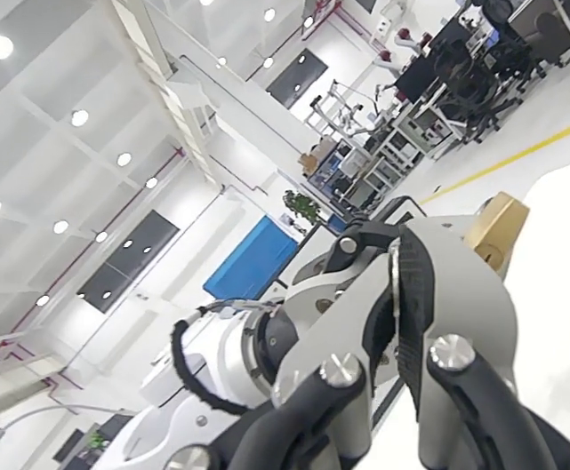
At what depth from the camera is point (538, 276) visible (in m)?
0.428

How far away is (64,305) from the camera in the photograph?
6694 millimetres

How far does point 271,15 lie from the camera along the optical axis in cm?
659.0

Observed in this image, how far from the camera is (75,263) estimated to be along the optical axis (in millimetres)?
6739

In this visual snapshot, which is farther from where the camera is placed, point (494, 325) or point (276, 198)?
point (276, 198)

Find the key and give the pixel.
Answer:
(397, 266)

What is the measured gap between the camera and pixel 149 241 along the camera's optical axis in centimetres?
678.5

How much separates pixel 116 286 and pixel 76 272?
60.9cm

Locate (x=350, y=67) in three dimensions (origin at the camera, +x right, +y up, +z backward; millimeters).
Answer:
(1079, 2706, -6840)

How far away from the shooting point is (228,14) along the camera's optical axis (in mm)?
5829

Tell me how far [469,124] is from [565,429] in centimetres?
474.2

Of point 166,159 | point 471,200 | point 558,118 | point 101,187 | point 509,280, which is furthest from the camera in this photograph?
point 166,159

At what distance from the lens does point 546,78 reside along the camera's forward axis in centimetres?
360.5

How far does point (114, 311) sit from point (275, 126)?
3605mm

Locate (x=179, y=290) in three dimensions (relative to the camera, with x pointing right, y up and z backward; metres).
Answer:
(-1.526, -0.829, -6.671)

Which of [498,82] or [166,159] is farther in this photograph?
[166,159]

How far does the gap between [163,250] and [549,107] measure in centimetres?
550.3

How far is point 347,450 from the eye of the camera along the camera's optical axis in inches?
3.74
